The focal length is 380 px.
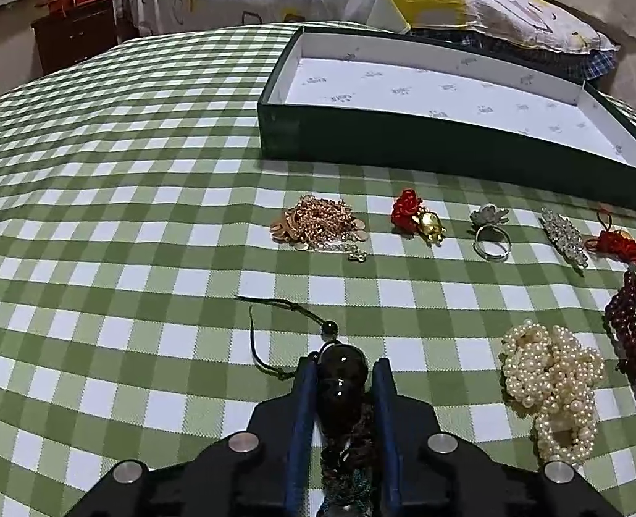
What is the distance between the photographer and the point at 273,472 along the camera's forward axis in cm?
6.9

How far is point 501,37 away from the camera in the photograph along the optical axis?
0.70 m

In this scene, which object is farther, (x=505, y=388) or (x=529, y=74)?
(x=529, y=74)

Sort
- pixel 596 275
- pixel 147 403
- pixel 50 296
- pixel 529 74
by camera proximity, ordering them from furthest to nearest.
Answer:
pixel 529 74
pixel 596 275
pixel 50 296
pixel 147 403

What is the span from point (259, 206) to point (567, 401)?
0.16 m

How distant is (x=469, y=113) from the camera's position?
28.3 centimetres

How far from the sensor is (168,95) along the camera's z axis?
0.29 metres

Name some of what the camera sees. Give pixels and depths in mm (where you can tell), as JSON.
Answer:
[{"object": "dark bead pendant", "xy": [339, 391], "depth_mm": 107}, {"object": "crystal clip", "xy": [564, 236], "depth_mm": 182}, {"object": "ring", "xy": [490, 239]}, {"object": "pearl strand", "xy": [552, 378]}]

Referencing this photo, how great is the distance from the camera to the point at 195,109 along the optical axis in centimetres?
26.9

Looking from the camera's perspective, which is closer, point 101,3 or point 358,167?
point 358,167

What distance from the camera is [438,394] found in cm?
12.4

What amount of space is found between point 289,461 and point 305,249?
109mm

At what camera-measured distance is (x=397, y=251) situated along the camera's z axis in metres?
0.17

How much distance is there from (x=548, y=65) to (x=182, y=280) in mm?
1220

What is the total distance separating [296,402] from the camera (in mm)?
93

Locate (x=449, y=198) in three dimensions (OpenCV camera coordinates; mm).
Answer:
(73, -34, 202)

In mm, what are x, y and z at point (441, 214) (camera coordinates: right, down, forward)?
(65, -24, 192)

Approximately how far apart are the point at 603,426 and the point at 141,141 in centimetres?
30.9
